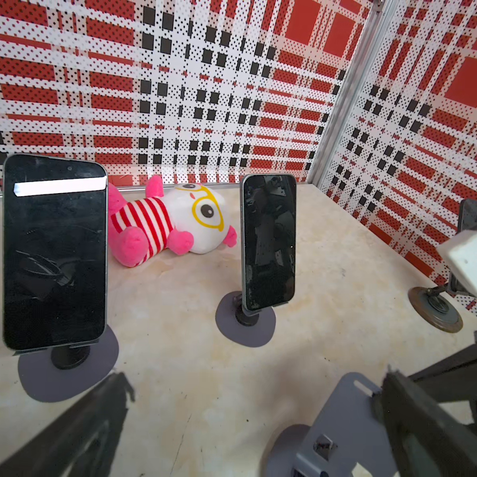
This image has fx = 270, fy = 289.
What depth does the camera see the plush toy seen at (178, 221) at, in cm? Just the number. 38.9
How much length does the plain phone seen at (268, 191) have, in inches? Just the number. 5.7
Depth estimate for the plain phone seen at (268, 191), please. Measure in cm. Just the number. 29.6
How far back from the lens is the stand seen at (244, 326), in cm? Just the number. 35.6
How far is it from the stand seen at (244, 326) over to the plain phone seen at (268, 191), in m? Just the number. 0.171
